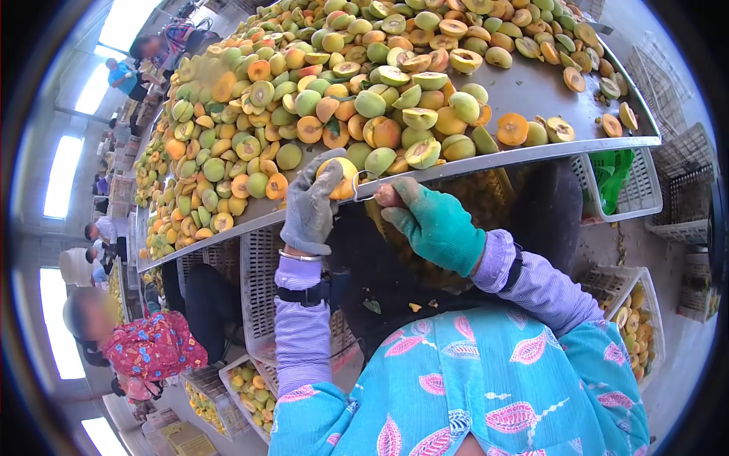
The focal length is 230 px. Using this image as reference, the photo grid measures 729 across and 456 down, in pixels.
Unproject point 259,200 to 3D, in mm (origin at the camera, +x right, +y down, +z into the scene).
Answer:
(-278, -86, 525)

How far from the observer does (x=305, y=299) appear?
311 mm

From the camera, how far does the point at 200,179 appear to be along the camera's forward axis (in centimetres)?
51.5

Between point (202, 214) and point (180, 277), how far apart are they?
604mm

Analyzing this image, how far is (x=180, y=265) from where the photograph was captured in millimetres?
830

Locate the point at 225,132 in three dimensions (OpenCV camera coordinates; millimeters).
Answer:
(-394, -277, 493)

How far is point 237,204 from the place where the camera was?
0.517m

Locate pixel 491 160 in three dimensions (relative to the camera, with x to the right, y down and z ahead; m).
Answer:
(0.184, -0.116, 0.314)

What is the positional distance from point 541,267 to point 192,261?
1329 millimetres

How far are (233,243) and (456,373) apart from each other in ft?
3.341

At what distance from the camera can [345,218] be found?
0.456 meters

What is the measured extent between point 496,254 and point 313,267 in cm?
24.1

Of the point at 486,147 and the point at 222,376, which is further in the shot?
the point at 222,376

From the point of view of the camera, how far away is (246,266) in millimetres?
692

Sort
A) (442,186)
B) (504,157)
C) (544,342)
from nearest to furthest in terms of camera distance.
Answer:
(544,342) < (504,157) < (442,186)

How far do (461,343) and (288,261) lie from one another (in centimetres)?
24.3

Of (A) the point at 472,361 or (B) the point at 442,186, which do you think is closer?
(A) the point at 472,361

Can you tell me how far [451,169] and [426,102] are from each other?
132mm

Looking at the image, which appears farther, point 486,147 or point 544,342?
point 486,147

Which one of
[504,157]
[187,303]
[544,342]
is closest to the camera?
[544,342]

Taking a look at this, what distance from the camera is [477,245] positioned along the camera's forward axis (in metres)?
0.242

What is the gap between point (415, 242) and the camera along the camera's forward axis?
0.258 meters

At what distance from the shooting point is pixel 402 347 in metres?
0.258
